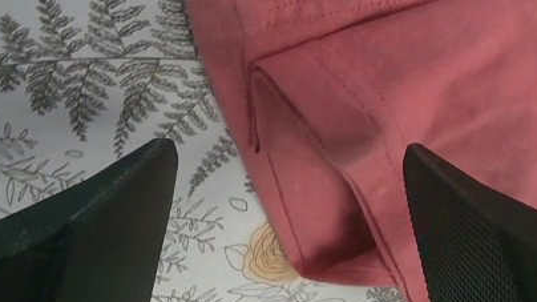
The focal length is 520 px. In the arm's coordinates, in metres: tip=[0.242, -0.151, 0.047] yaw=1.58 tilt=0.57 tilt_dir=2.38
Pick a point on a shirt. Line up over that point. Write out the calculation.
Shirt: at (327, 152)
Spot straight below the gripper: (254, 113)
Error right in the image: about 0.013 m
Error up in the image: about -0.003 m
Image right, in the arm's axes = (cos(yaw), sin(yaw)) = (cos(1.58), sin(1.58)) = (-0.009, 1.000)
Image up, in the arm's axes = (-sin(yaw), cos(yaw)) = (-1.000, -0.009)
Move = error right * image right + error up * image up = 0.013 * (-0.009, 1.000) + (-0.003) * (-1.000, -0.009) = (0.003, 0.013) m
New position = tip + move = (0.242, -0.151) + (0.003, 0.013) = (0.245, -0.138) m
Length of the move = sqrt(0.003^2 + 0.013^2) = 0.013 m
Already lined up (within 0.02 m)? 0.013 < 0.02, so yes
